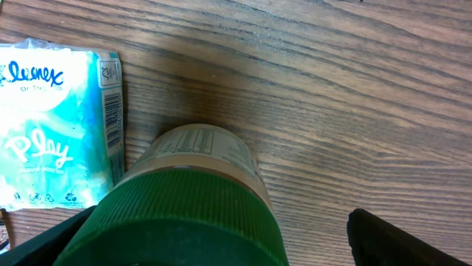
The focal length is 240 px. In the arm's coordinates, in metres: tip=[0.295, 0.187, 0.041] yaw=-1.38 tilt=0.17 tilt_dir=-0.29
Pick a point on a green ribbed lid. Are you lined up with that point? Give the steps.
Green ribbed lid: at (179, 218)
Where the gripper would land: (227, 168)
Gap right in the image ≈ -0.016 m
Gap up in the image ≈ 0.024 m, after correcting for the viewing angle (in raw pixels, the point is below the landing spot)
Image right, in the arm's axes = (cos(yaw), sin(yaw)) = (cos(-1.38), sin(-1.38)) = (0.190, -0.982)
Image up, in the arm's axes = (-sin(yaw), cos(yaw)) = (0.982, 0.190)
Move = gap right × image right + gap up × image up = -0.016 × (0.190, -0.982) + 0.024 × (0.982, 0.190) = (0.021, 0.020) m
Target = tip + move = (0.295, 0.187) + (0.021, 0.020) = (0.316, 0.207) m
Distance to move = √(0.021² + 0.020²) = 0.029 m
Lined up (within 0.02 m)? 0.029 ≥ 0.02, so no
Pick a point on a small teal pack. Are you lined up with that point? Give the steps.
Small teal pack: at (61, 94)
Where the gripper would land: (227, 168)
Gap right in the image ≈ -0.071 m
Gap up in the image ≈ 0.047 m
Image right, in the arm's axes = (cos(yaw), sin(yaw)) = (cos(-1.38), sin(-1.38)) = (0.190, -0.982)
Image up, in the arm's axes = (-sin(yaw), cos(yaw)) = (0.982, 0.190)
Move = gap right × image right + gap up × image up = -0.071 × (0.190, -0.982) + 0.047 × (0.982, 0.190) = (0.033, 0.079) m
Target = tip + move = (0.295, 0.187) + (0.033, 0.079) = (0.328, 0.266) m
Distance to move = √(0.033² + 0.079²) = 0.086 m
Lined up (within 0.02 m)? 0.086 ≥ 0.02, so no
